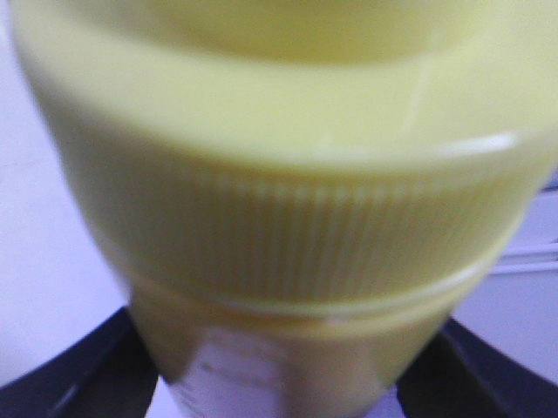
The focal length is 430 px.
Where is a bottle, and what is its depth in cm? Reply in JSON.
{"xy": [299, 176], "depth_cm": 13.0}
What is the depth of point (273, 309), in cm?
9.7
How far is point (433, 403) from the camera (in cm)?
8.5
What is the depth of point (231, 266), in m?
0.12
